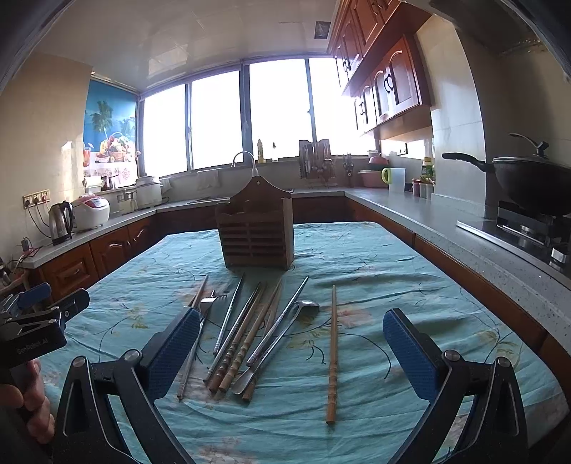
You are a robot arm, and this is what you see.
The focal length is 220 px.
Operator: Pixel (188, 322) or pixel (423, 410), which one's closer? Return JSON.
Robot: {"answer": "pixel (188, 322)"}
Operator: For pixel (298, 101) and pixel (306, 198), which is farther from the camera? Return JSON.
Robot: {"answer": "pixel (298, 101)"}
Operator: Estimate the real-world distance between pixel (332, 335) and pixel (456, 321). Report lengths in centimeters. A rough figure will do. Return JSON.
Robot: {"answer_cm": 17}
